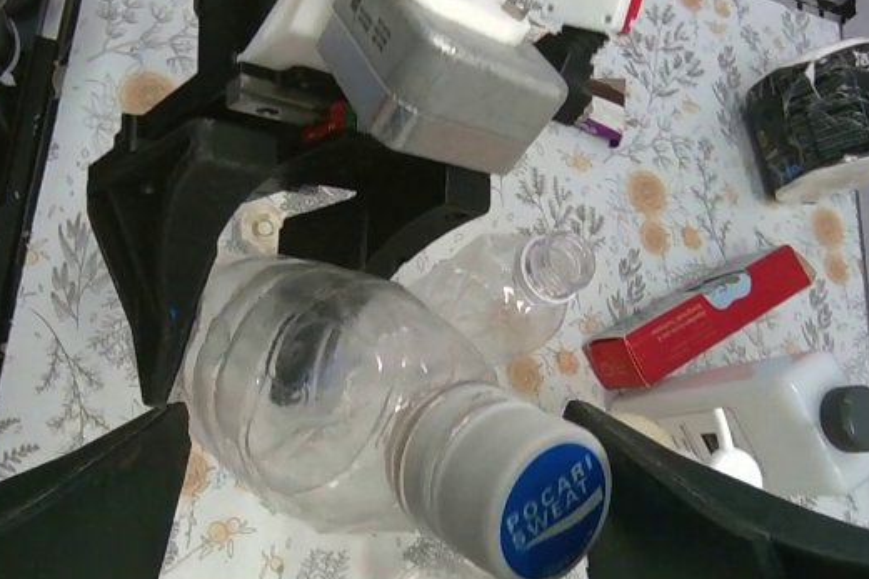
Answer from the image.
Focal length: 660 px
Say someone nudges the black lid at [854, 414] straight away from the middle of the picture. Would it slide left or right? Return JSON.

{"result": "right"}

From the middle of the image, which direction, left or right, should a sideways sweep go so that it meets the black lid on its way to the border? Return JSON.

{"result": "right"}

